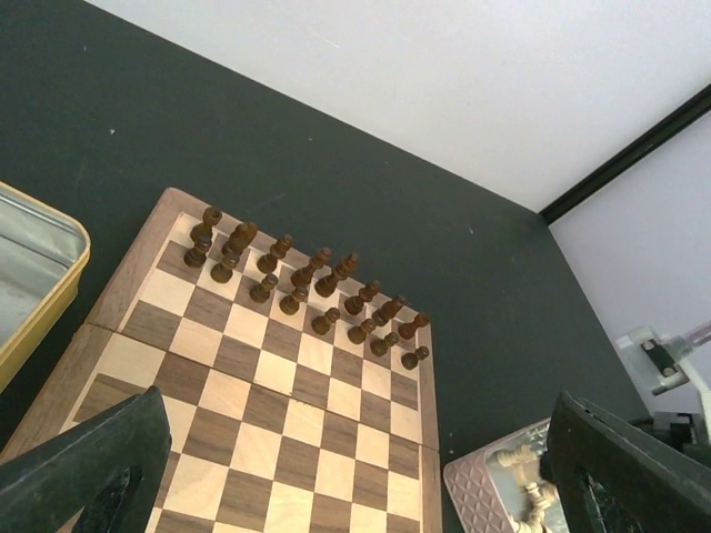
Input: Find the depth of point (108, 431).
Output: Approx. 7.4 centimeters.
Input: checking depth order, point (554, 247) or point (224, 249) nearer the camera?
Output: Point (224, 249).
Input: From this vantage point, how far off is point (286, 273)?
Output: Approx. 38.5 centimeters.
